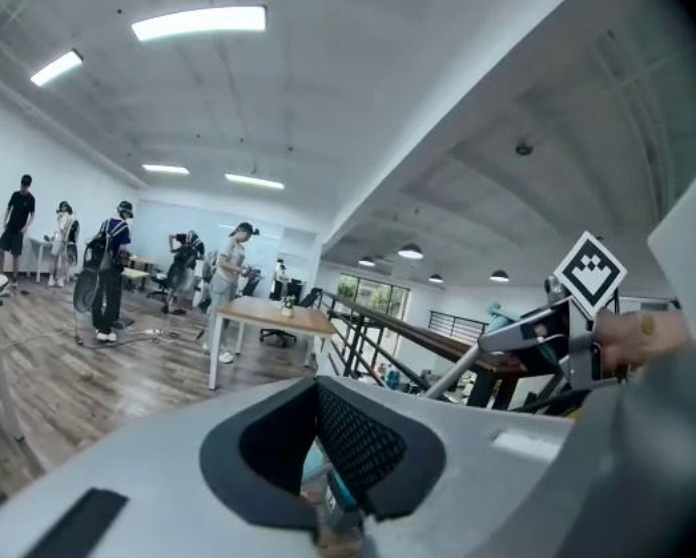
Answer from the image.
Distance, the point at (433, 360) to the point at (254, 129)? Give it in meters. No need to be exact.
9.2
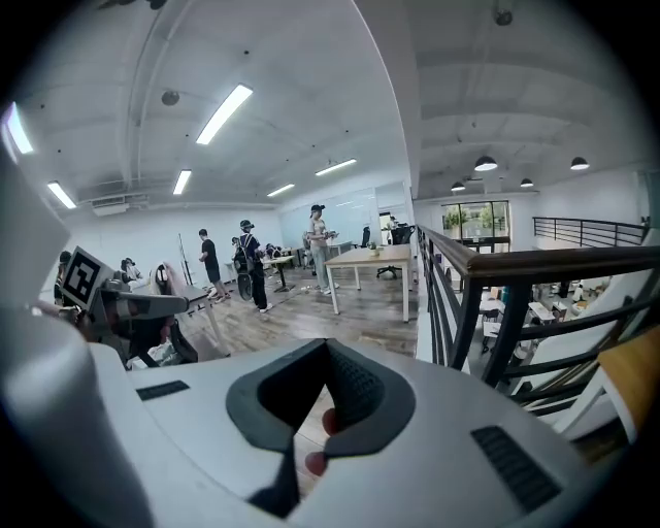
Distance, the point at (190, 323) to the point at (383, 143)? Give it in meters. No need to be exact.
6.5
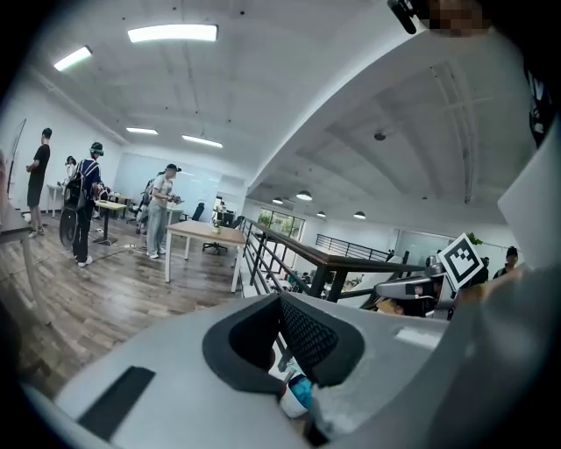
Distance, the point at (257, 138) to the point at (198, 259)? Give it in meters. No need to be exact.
3.9
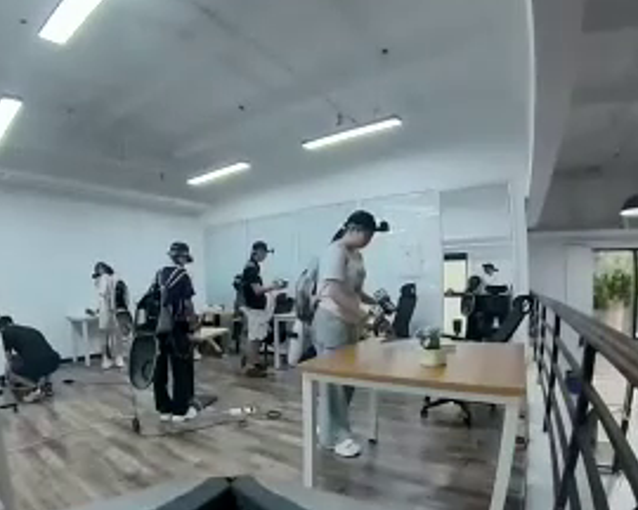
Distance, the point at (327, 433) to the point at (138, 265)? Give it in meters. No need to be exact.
4.8
